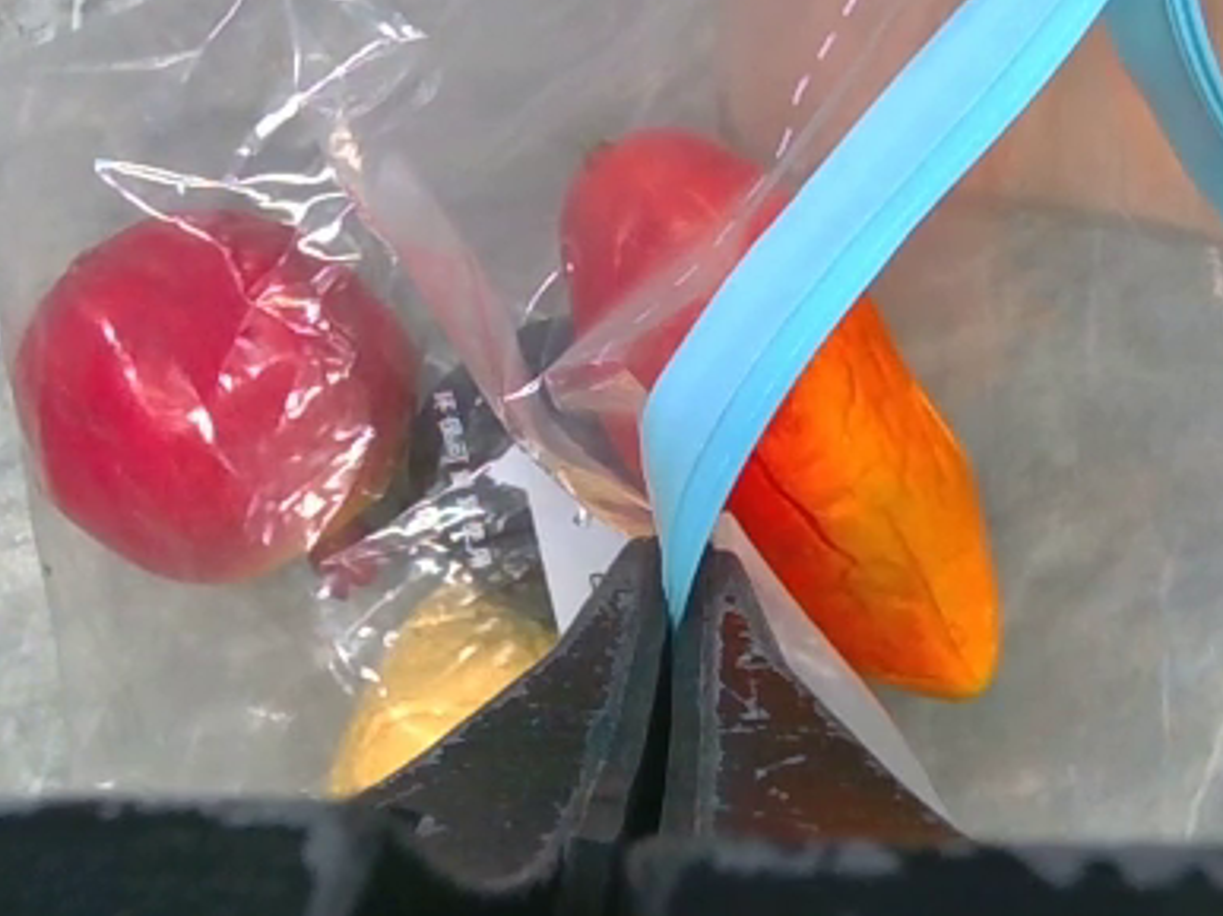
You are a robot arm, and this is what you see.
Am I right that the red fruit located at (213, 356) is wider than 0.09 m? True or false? False
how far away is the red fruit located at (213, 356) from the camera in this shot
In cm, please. 25.0 cm
